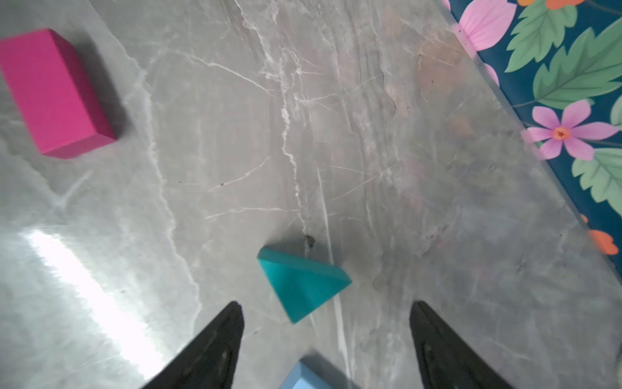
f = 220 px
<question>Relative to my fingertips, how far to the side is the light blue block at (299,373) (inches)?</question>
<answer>My estimate is 0.6 in to the left.</answer>
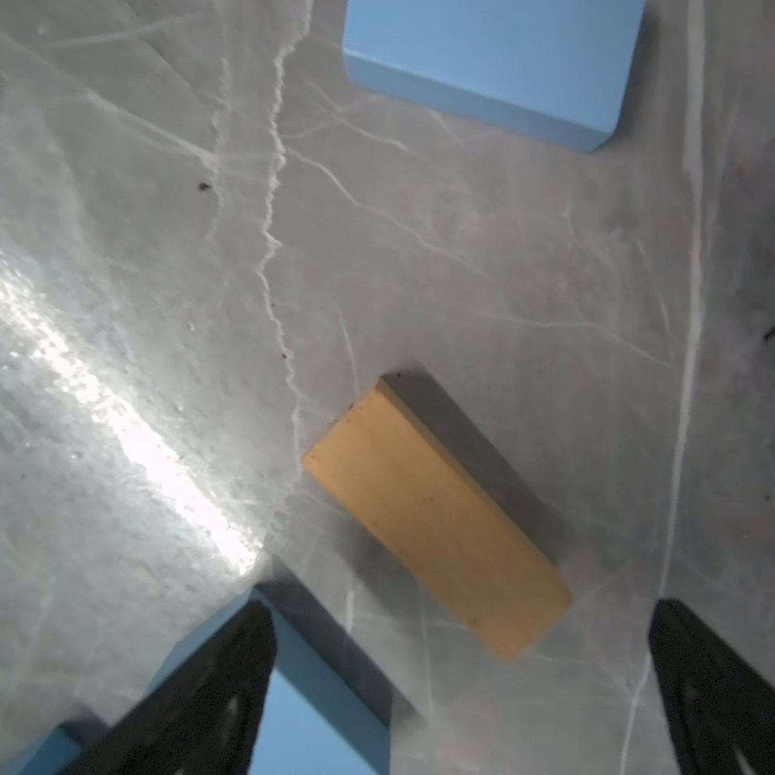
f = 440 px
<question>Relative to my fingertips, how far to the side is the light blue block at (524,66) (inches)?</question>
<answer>My estimate is 0.5 in to the right.</answer>
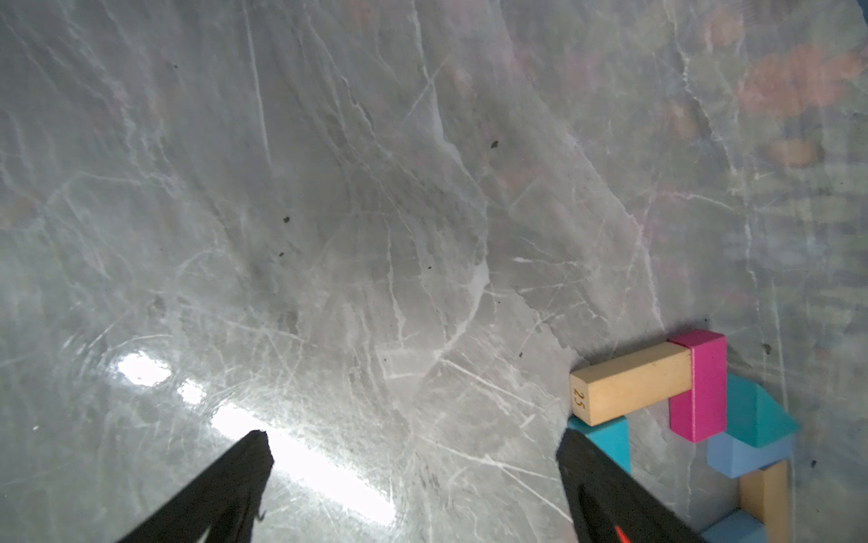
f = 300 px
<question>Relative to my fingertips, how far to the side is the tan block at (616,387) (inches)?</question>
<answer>My estimate is 4.3 in to the right.</answer>
